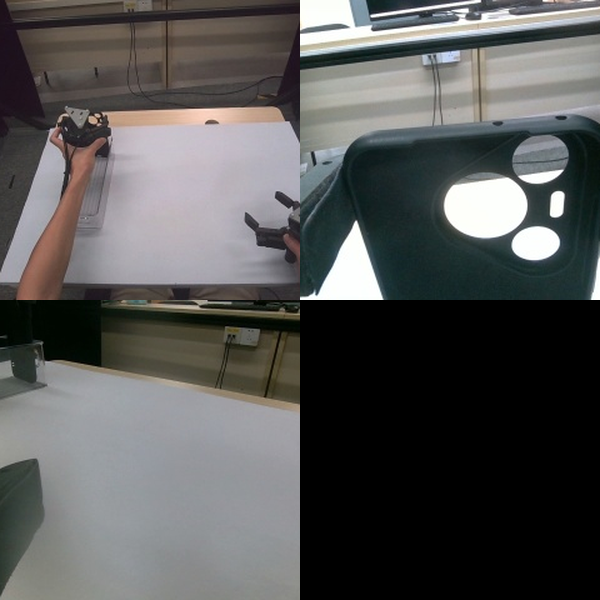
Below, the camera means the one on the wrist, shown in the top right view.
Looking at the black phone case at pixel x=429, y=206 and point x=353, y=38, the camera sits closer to the black phone case at pixel x=429, y=206.
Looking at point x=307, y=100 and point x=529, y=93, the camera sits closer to point x=307, y=100.
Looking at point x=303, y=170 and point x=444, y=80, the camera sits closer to point x=444, y=80.
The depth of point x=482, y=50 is 1.27 m.
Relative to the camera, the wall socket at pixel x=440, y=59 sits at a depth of 1.24 m.
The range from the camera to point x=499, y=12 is 1.41 m.
